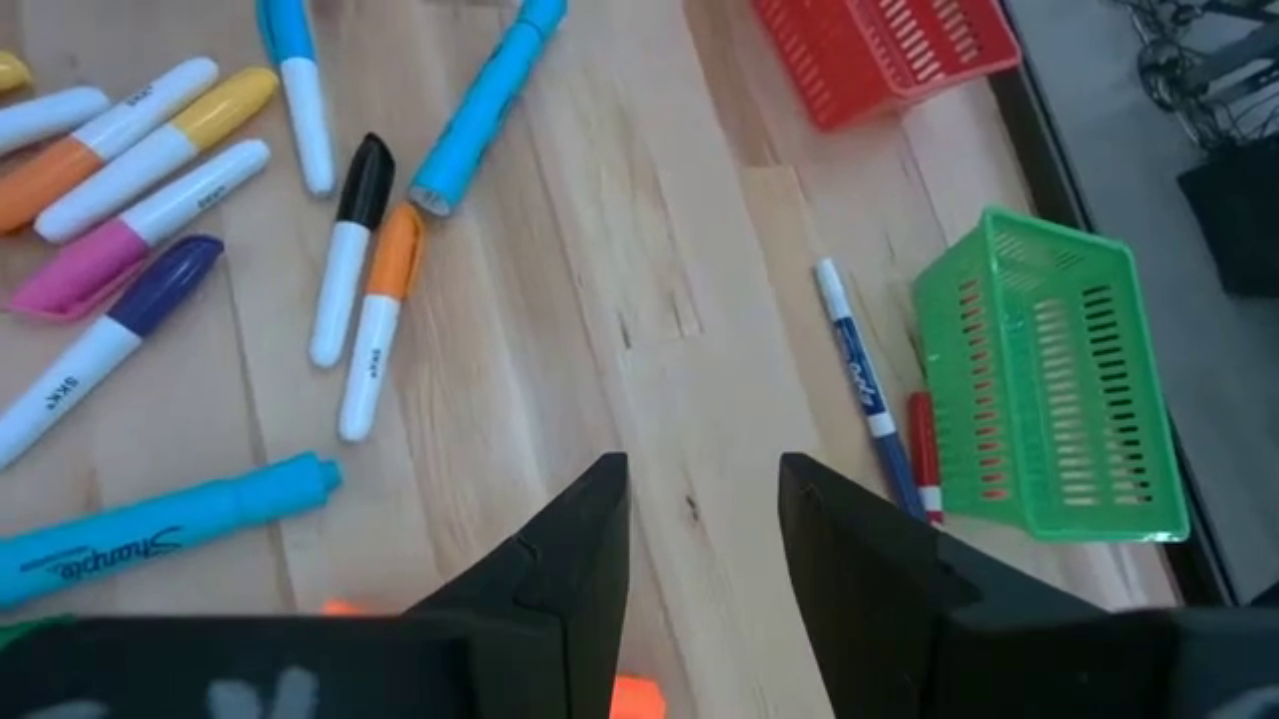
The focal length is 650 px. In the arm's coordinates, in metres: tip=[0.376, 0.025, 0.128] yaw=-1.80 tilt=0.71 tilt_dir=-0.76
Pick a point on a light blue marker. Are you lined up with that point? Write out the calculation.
Light blue marker: at (54, 558)
Where the gripper would land if it went straight down: (512, 499)
Offset right in the image: about -0.125 m
Offset up in the image: about -0.017 m
Image right, in the arm's axes = (cos(yaw), sin(yaw)) = (cos(-1.80), sin(-1.80)) = (-0.227, -0.974)
Image up, in the arm's axes = (-sin(yaw), cos(yaw)) = (0.974, -0.227)
Move = offset right * image right + offset up * image up = -0.125 * (-0.227, -0.974) + (-0.017) * (0.974, -0.227) = (0.012, 0.126) m
Goal = tip + move = (0.376, 0.025) + (0.012, 0.126) = (0.388, 0.151) m
Distance to move = sqrt(0.012^2 + 0.126^2) = 0.127 m
Lined up (within 0.02 m)? 0.127 >= 0.02, so no
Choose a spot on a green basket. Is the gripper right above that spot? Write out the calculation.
Green basket: at (1054, 440)
Where the gripper would land if it went straight down: (512, 499)
Offset right in the image: about 0.302 m
Offset up in the image: about 0.036 m
Image right, in the arm's axes = (cos(yaw), sin(yaw)) = (cos(-1.80), sin(-1.80)) = (-0.227, -0.974)
Image up, in the arm's axes = (-sin(yaw), cos(yaw)) = (0.974, -0.227)
Move = offset right * image right + offset up * image up = 0.302 * (-0.227, -0.974) + 0.036 * (0.974, -0.227) = (-0.033, -0.302) m
Goal = tip + move = (0.376, 0.025) + (-0.033, -0.302) = (0.343, -0.277) m
Distance to move = sqrt((-0.033)^2 + (-0.302)^2) = 0.304 m
Lined up (within 0.02 m)? 0.304 >= 0.02, so no
